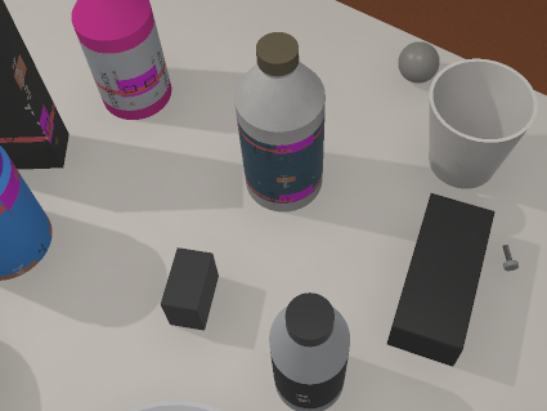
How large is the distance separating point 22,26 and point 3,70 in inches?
9.35

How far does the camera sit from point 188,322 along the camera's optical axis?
547 millimetres

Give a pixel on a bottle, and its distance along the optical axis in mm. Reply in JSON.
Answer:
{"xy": [281, 125], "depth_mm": 503}

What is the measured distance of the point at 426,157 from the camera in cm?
63.0

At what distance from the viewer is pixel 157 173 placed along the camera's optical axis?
0.633 metres

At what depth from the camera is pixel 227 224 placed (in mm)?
604

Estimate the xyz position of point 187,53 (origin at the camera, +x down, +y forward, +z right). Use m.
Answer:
(-0.156, 0.706, -0.088)

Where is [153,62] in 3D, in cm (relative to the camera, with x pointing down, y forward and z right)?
(-12.9, 61.9, -10.7)

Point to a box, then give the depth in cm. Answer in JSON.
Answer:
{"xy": [442, 280], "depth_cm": 52.6}

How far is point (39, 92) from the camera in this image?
0.582 metres

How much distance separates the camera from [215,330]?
21.90 inches

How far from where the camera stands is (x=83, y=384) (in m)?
0.539

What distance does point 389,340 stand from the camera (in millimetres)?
535
